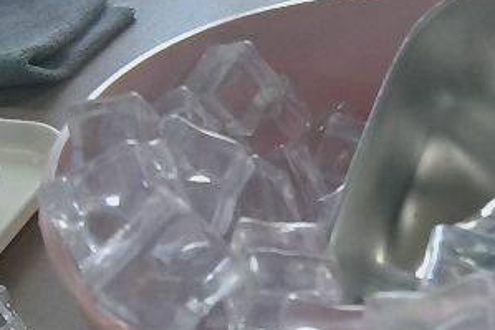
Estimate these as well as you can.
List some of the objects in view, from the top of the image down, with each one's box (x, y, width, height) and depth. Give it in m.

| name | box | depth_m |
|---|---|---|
| clear plastic ice cube | [66, 93, 93, 78] | 0.200 |
| clear plastic ice cube | [38, 143, 139, 129] | 0.180 |

